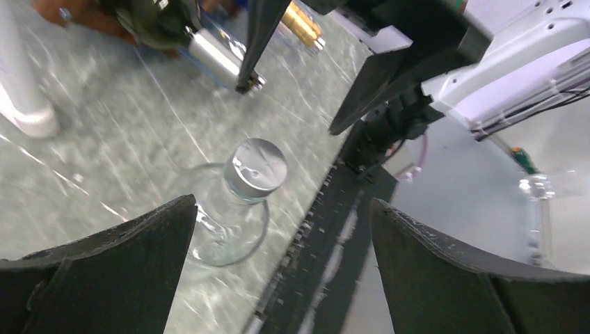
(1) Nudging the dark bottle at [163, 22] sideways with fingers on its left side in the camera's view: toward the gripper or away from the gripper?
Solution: toward the gripper
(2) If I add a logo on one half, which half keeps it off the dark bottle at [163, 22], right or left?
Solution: right
